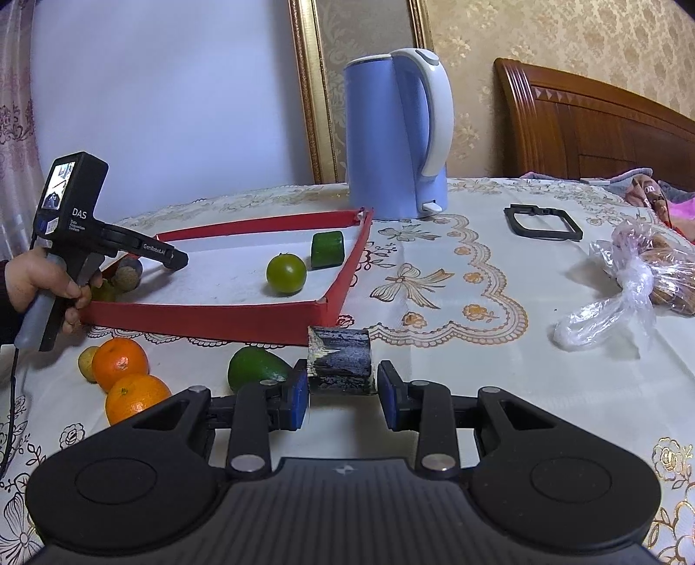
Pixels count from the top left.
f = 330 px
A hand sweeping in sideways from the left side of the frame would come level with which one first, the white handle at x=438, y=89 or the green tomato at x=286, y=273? the green tomato
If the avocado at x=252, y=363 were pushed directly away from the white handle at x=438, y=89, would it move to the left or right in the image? left
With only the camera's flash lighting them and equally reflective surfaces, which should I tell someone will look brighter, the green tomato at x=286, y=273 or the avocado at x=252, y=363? the avocado
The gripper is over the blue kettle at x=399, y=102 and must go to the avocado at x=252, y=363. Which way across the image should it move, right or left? left
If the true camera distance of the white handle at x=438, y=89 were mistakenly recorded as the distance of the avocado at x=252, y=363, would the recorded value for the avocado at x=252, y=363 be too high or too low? too high
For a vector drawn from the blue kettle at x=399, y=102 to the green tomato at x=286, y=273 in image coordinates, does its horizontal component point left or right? left
